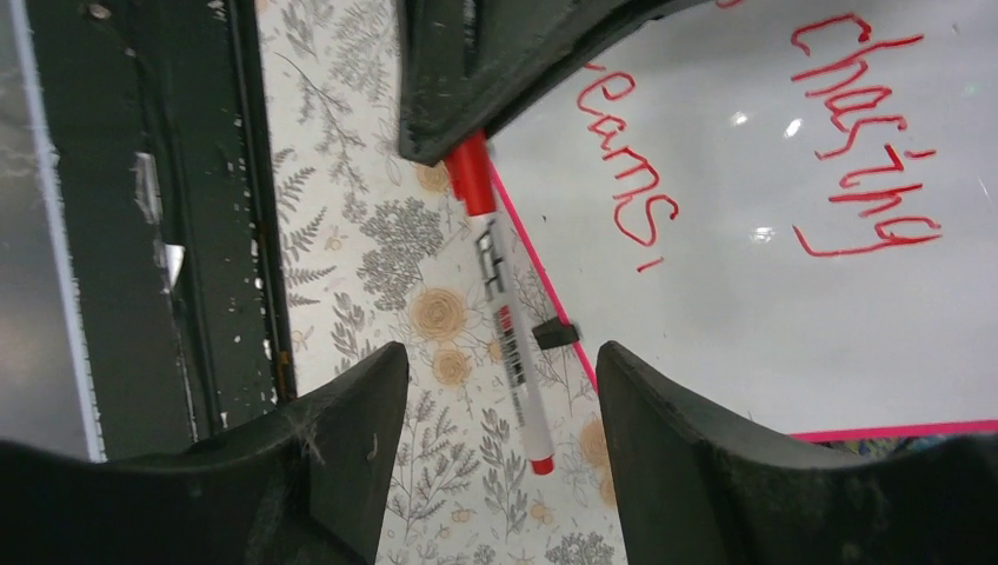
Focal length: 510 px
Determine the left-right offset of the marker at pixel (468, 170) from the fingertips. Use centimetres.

Left by 1.1 cm.

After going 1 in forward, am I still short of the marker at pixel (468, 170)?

Yes.

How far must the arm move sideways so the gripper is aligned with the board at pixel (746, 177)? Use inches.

Right by 5.1 in.

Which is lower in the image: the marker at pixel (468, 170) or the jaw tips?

The jaw tips.

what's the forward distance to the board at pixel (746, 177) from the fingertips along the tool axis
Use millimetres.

135 mm.

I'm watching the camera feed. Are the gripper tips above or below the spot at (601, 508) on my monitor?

Above.

